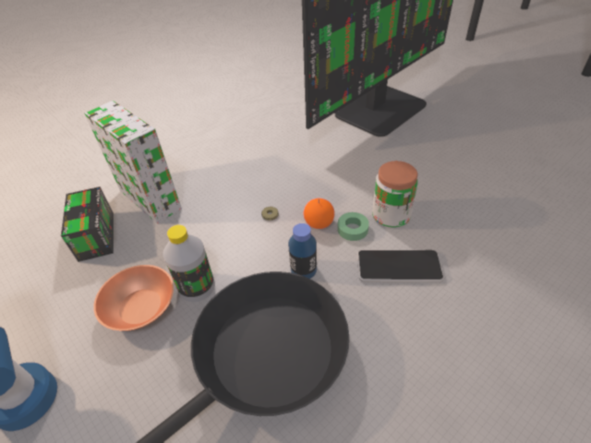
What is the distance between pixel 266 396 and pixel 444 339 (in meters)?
0.292

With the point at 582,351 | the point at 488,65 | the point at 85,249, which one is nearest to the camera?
the point at 582,351

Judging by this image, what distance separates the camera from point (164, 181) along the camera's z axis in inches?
32.88

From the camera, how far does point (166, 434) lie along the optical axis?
0.534 meters

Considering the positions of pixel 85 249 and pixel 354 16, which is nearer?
pixel 85 249

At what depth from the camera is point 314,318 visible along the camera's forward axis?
0.697 metres

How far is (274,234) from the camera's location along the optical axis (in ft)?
2.755

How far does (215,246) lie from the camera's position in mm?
825

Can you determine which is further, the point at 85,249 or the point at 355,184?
the point at 355,184

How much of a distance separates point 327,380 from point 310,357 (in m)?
0.057

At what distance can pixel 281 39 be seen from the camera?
4.950 feet

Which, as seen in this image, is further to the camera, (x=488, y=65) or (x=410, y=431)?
(x=488, y=65)

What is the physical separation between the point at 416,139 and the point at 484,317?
50.5 centimetres

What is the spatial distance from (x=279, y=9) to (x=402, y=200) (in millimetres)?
1279

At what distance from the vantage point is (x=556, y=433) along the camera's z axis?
562mm

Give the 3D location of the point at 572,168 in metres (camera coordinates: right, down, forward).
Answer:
(0.620, -0.119, 0.939)

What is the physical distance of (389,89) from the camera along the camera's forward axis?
1.200 m

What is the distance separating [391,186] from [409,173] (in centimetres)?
4.6

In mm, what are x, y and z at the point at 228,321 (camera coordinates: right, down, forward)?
(-112, 168, 701)

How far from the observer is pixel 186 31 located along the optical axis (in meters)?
1.598

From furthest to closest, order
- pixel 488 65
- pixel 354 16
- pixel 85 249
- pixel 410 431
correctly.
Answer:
pixel 488 65
pixel 354 16
pixel 85 249
pixel 410 431

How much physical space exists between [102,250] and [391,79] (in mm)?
936

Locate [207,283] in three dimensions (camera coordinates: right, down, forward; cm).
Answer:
(-15.2, 10.8, 72.3)
